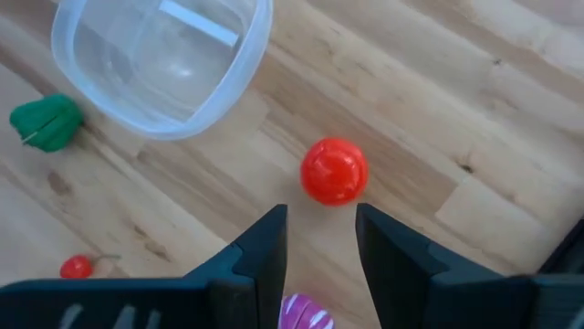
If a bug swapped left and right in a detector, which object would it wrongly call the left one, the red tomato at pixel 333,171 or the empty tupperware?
the red tomato
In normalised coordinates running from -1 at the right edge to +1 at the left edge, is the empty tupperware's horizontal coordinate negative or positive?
positive
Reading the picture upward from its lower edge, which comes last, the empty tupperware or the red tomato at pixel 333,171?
the empty tupperware
